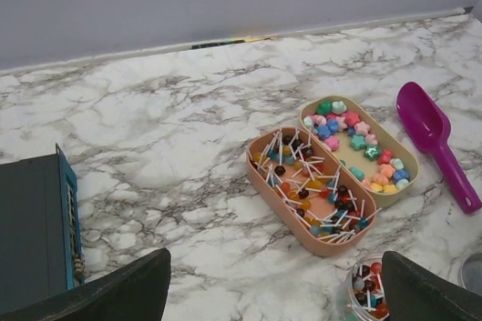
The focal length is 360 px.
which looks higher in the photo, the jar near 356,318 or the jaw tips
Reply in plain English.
The jaw tips are higher in the photo.
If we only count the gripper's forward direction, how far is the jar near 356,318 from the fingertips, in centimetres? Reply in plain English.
To be level with the jar near 356,318, the gripper must still advance 7.4 cm.
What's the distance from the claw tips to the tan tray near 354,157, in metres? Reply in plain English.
Straight-line range from the fingertips to the tan tray near 354,157: 0.412 m.
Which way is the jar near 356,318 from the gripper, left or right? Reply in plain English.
Aligning the TCP with the jar near 356,318 requires a shift to the right.
